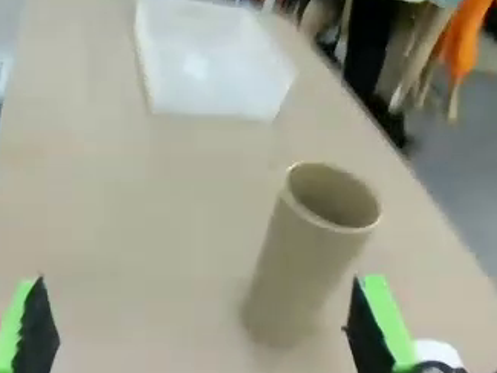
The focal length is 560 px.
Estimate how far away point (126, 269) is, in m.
0.529
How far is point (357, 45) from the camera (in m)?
2.284
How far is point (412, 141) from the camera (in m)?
2.761
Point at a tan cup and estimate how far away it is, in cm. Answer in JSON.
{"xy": [311, 242], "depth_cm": 40.9}
